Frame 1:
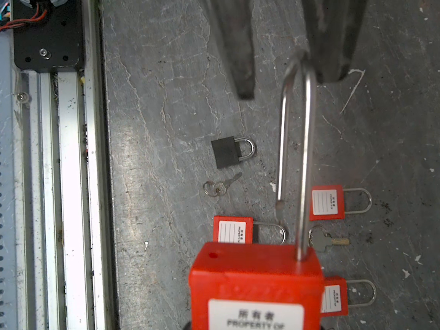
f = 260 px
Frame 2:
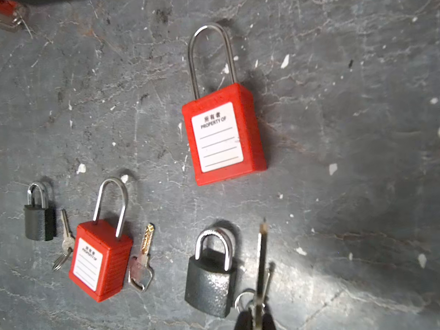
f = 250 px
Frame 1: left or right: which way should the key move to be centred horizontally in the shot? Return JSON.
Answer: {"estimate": "left"}
